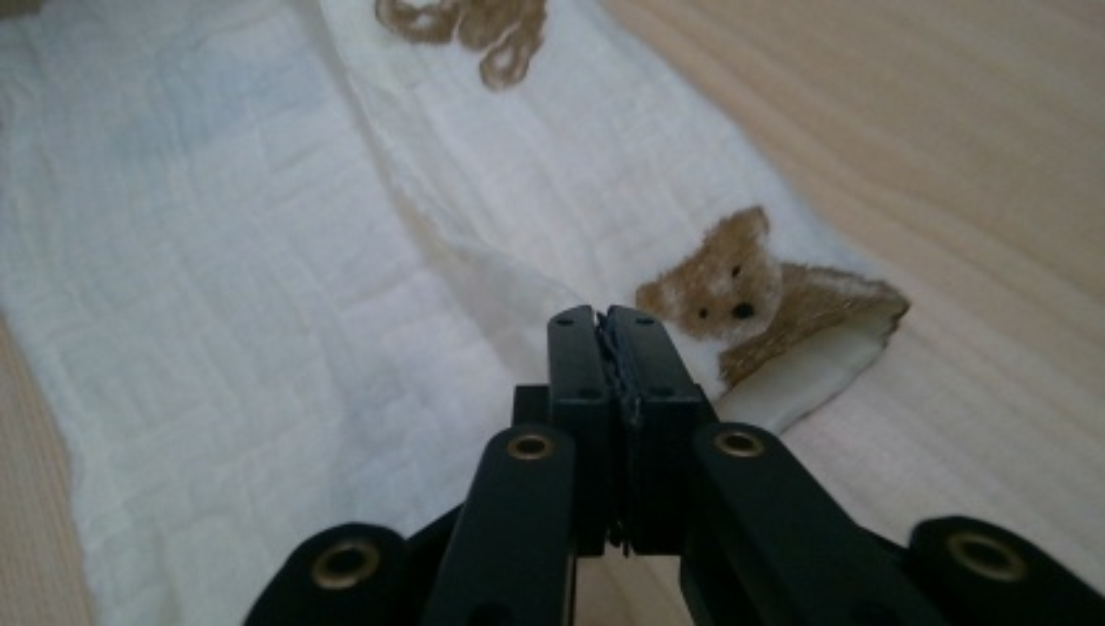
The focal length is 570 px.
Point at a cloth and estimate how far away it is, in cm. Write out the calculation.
Location: (298, 251)
Opposite edges: (33, 367), (647, 50)
Apparent span = √((647 − 33)² + (367 − 50)²) = 691 px
True span ≈ 20.1 cm
Depth = focal length × true span ÷ apparent span = 570 × 20.1 ÷ 691 = 16.6 cm
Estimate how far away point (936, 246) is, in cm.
14.1
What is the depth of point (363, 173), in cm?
17.2
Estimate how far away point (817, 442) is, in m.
0.123
